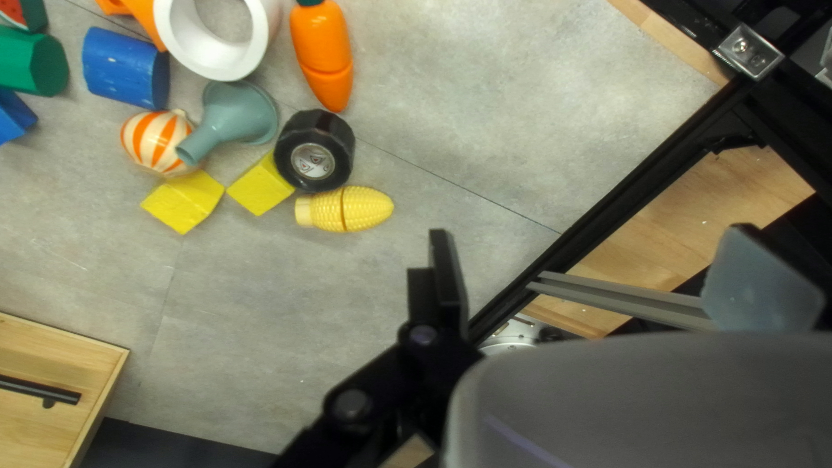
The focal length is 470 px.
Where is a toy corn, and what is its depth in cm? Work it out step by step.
Position in the image: (346, 209)
Edges: (294, 210), (393, 207)
Span in the image = √((393 - 294)² + (210 - 207)²) = 99 px
Real span ≈ 7.9 cm
Depth = focal length × real span / span in the image = 470 × 7.9 / 99 = 37.5 cm
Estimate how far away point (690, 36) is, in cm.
30.0
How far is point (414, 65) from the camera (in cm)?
31.5
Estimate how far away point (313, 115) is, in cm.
33.2
